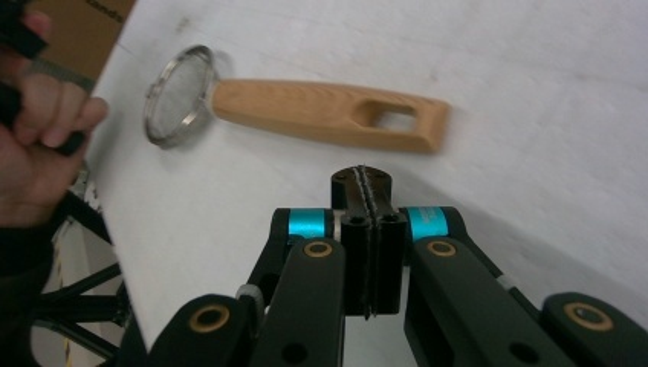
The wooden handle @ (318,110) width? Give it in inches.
Approx. 0.8 in.
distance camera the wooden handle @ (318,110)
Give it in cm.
Approx. 12.2 cm.
